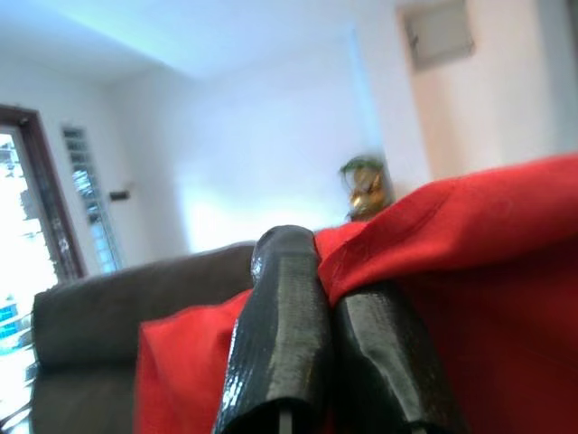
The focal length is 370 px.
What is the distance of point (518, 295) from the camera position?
69 millimetres

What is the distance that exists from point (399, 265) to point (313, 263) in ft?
0.051

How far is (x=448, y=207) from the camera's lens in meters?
0.066

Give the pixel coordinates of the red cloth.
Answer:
[489,271]

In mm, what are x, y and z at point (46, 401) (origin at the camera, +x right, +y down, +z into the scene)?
(-579, 441, 859)

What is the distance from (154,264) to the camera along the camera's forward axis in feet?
2.825

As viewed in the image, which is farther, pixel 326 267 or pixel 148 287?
pixel 148 287

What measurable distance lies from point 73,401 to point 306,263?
3.301 feet

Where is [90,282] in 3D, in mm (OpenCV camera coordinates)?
(-489, 164, 884)

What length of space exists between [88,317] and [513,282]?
0.962m

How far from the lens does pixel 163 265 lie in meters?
0.847

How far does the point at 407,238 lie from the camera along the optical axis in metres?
0.067

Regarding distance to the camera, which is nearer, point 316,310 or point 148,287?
point 316,310

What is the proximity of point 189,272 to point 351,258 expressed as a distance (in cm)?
79.0

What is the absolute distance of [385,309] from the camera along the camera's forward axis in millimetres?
58

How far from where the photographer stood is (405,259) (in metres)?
0.065

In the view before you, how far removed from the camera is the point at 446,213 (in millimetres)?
66
